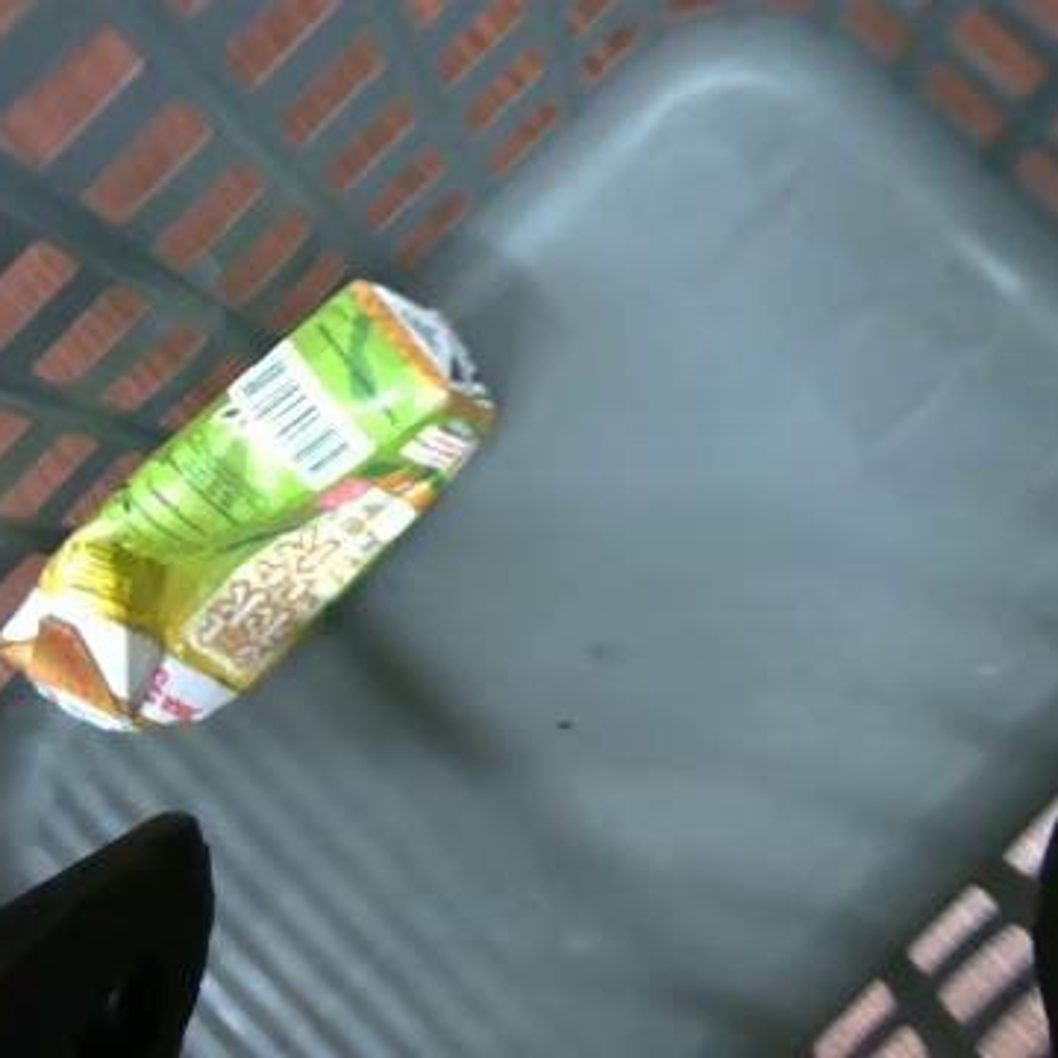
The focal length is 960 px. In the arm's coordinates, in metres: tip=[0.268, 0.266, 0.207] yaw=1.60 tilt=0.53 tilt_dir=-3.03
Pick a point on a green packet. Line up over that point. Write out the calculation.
Green packet: at (239, 530)
Where the gripper would land: (633, 690)
Offset right in the picture ≈ -0.100 m
Offset up in the picture ≈ 0.044 m
Picture right, in the arm's axes = (cos(yaw), sin(yaw)) = (cos(1.60), sin(1.60)) = (-0.029, 1.000)
Picture up, in the arm's axes = (-sin(yaw), cos(yaw)) = (-1.000, -0.029)
Move = offset right × picture right + offset up × picture up = -0.100 × (-0.029, 1.000) + 0.044 × (-1.000, -0.029) = (-0.041, -0.101) m
New position = tip + move = (0.268, 0.266) + (-0.041, -0.101) = (0.227, 0.165) m
Distance to move = √((-0.041)² + (-0.101)²) = 0.109 m
Lined up already (within 0.02 m)? 0.109 ≥ 0.02, so no
